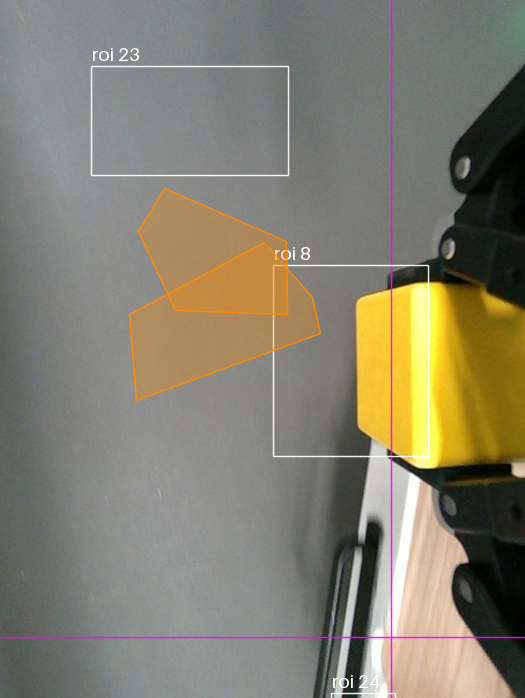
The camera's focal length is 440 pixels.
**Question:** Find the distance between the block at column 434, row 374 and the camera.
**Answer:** roughly 0.116 m

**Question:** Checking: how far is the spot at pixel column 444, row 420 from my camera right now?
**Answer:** roughly 0.116 m

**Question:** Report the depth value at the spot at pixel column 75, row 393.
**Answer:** roughly 0.462 m

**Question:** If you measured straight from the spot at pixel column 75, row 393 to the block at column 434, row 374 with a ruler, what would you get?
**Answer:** roughly 0.424 m

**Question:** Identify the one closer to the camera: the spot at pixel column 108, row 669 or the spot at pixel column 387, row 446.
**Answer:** the spot at pixel column 387, row 446

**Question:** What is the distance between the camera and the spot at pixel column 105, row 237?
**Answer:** roughly 0.462 m

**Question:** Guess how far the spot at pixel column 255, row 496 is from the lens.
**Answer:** roughly 0.504 m

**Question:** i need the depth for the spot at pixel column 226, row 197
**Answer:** roughly 0.486 m

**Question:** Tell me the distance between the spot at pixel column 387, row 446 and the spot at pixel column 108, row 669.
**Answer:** roughly 0.510 m

